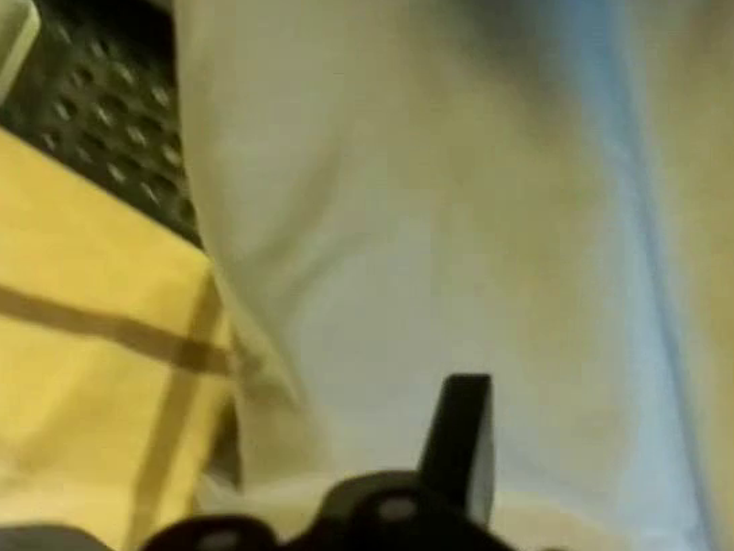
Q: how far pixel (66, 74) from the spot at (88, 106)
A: 0.4 inches
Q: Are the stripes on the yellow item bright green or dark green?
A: Neither, the stripes on the yellow item are brownish.
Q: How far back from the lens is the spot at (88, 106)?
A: 11.1 inches
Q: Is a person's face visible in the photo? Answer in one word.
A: No
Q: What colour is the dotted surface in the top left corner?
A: The dotted surface is very dark, close to black.
